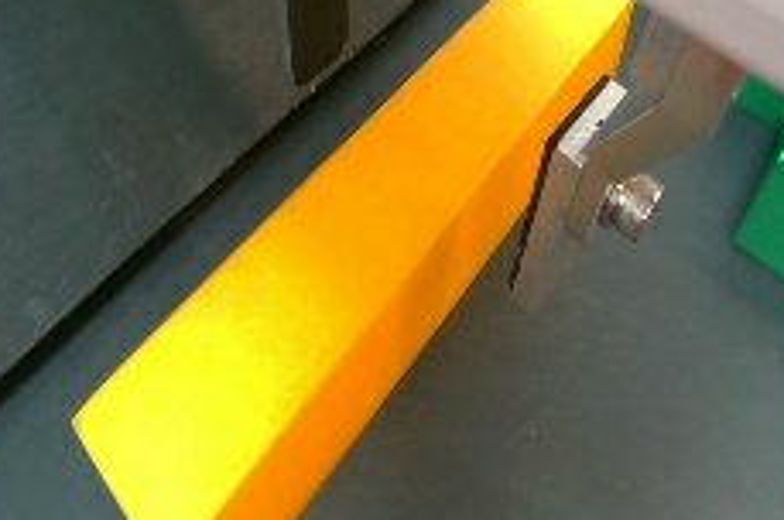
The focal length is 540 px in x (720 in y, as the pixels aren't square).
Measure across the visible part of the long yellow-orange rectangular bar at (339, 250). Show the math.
Actual span ~ 5.3 cm
Edges: (282, 208), (439, 324)
Span in pixels = sqrt((439 - 282)**2 + (324 - 208)**2) = 195 px
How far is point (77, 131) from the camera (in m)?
0.16
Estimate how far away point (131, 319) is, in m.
0.17
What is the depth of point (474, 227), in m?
0.15
